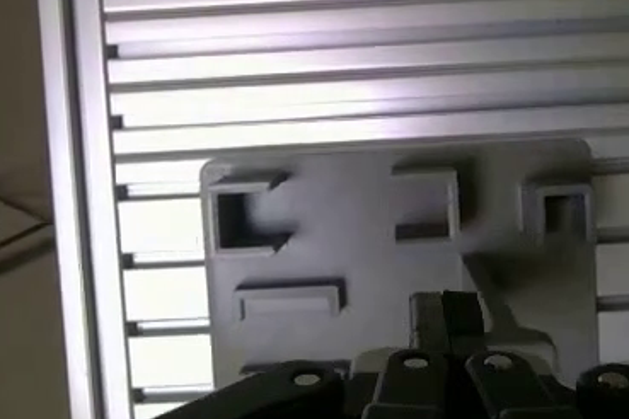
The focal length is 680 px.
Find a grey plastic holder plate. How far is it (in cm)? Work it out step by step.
Position in the image: (326, 239)
Opposite edges: (207, 272), (594, 258)
Size in pixels = sqrt((594 - 207)**2 + (272 - 258)**2) = 387 px
Real size ~ 21.6 cm
Distance from the camera = focal length * real size / size in pixels = 680 * 21.6 / 387 = 38.0 cm
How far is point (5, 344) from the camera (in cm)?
117.7
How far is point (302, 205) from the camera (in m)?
0.374
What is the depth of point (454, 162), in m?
0.373
